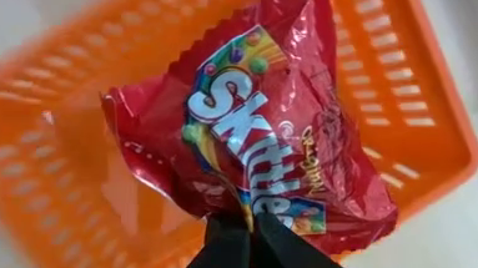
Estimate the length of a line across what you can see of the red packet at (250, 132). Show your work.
Real size ~ 5.9 cm
Edge pixels: (131, 170), (338, 105)
Size in pixels = sqrt((338 - 131)**2 + (170 - 105)**2) = 217 px
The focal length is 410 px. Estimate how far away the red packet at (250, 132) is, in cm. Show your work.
Depth = focal length * real size / size in pixels = 410 * 5.9 / 217 = 11.1 cm
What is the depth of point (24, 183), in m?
0.142
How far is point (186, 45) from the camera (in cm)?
17.4
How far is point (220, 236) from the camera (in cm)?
9.1
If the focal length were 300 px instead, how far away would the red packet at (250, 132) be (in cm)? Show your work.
Depth = focal length * real size / size in pixels = 300 * 5.9 / 217 = 8.2 cm
